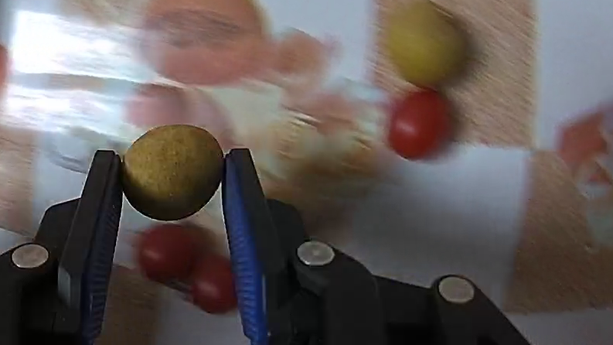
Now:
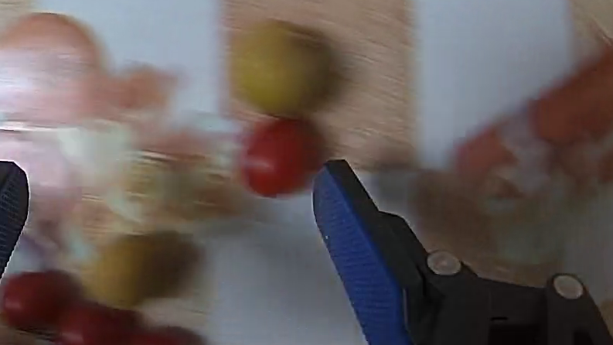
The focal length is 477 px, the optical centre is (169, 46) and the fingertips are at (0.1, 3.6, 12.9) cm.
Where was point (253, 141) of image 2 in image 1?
[400, 108]
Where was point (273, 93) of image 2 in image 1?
[422, 64]
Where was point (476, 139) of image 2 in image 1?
[578, 126]
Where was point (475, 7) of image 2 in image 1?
[583, 8]
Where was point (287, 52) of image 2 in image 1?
[436, 30]
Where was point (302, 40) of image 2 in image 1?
[448, 20]
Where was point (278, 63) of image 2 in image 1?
[428, 38]
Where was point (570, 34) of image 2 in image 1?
out of view
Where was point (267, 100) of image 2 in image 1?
[416, 70]
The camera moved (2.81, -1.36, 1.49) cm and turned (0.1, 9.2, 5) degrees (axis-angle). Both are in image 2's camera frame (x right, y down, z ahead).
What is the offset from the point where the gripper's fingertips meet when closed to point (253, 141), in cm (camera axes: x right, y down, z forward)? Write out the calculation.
Same point in image 1: (400, 108)
Lens distortion: too large to triangulate
Depth by eye ≈ 13.2 cm
Right of the camera = (x − centre x) × depth / focal length = (253 − 169) × 13.2 / 477 = 2.3 cm
Down from the camera = (y − centre y) × depth / focal length = (141 − 46) × 13.2 / 477 = 2.6 cm
From the fingertips = (right, down, depth) − fingertips = (2.3, 2.6, 13.2) − (0.1, 3.6, 12.9) = (2.2, -1.0, 0.3) cm
Between the fingers? maybe
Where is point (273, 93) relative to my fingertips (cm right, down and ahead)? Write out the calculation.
Same point in image 1: (422, 64)
Lens distortion: too large to triangulate
Depth by eye ≈ 12.9 cm
Right of the camera = (x − centre x) × depth / focal length = (273 − 169) × 12.9 / 477 = 2.8 cm
Down from the camera = (y − centre y) × depth / focal length = (93 − 46) × 12.9 / 477 = 1.3 cm
From the fingertips = (right, down, depth) − fingertips = (2.8, 1.3, 12.9) − (0.1, 3.6, 12.9) = (2.7, -2.3, 0.0) cm
Between the fingers? no
